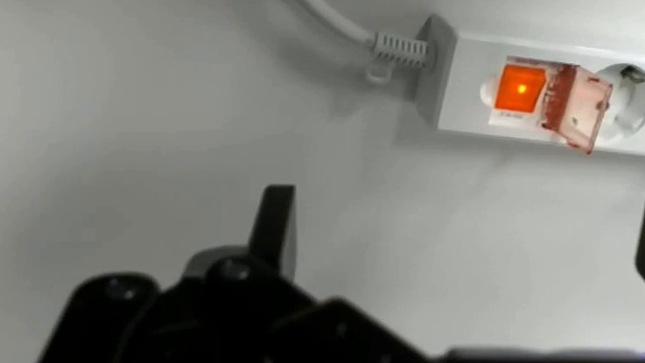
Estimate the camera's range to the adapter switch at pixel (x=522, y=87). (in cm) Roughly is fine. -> I'd say 29 cm.
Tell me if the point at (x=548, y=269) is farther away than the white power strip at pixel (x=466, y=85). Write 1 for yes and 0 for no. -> 1
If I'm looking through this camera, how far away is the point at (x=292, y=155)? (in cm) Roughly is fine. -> It's 34 cm away.
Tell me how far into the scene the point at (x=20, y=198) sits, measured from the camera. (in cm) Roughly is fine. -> 34 cm, roughly.
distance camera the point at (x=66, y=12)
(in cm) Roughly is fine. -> Approximately 30 cm.
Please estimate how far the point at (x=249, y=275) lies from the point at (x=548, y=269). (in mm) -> Somewhere around 311 mm.
